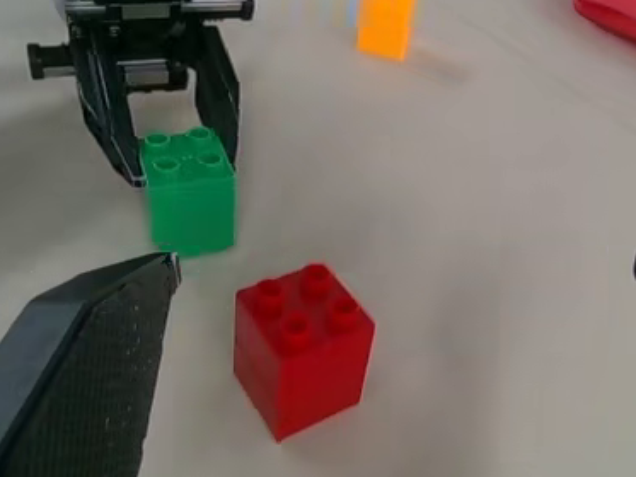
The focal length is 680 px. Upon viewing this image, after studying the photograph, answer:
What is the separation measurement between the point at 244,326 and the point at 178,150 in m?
0.083

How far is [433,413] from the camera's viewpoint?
218 mm

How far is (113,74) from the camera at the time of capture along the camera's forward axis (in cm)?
26.9

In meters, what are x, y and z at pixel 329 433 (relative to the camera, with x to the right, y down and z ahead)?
(0.004, 0.060, 0.211)

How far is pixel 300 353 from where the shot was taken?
0.187 metres

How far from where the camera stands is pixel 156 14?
27.8 cm

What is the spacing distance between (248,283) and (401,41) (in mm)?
232

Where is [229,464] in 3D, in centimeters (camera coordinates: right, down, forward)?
(-2.6, 6.6, 20.0)

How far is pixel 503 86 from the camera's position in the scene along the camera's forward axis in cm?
41.8

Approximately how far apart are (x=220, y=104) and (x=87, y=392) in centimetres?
23.1

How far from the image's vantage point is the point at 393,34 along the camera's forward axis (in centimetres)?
42.1

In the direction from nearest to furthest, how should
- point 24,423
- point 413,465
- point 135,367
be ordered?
point 24,423
point 135,367
point 413,465

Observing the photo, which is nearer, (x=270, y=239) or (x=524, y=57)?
(x=270, y=239)

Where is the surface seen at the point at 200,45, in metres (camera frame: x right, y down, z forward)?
(-0.051, -0.085, 0.297)

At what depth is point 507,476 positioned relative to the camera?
7.91 inches

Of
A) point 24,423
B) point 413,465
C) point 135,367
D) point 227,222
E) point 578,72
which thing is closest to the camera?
point 24,423

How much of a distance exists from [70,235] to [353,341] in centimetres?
13.5

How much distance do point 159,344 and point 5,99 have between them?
290 millimetres

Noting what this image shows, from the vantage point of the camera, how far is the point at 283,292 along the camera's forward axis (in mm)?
199

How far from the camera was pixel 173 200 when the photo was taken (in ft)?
0.813

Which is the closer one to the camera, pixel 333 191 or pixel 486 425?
pixel 486 425

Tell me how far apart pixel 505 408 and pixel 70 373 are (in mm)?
179
